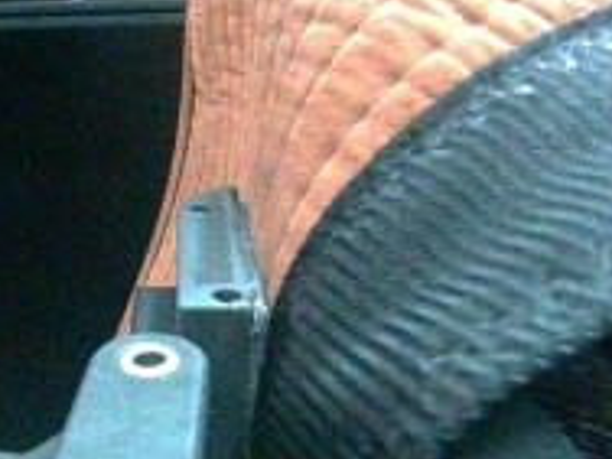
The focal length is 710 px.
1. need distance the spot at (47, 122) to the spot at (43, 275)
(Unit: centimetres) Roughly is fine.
about 29 centimetres
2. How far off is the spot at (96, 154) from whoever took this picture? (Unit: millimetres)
about 1161 millimetres
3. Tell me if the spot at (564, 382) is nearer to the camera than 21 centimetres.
yes
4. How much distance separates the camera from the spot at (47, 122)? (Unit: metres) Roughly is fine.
about 1.14 metres
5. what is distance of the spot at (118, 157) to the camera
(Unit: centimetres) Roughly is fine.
about 116 centimetres
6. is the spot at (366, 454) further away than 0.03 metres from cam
yes
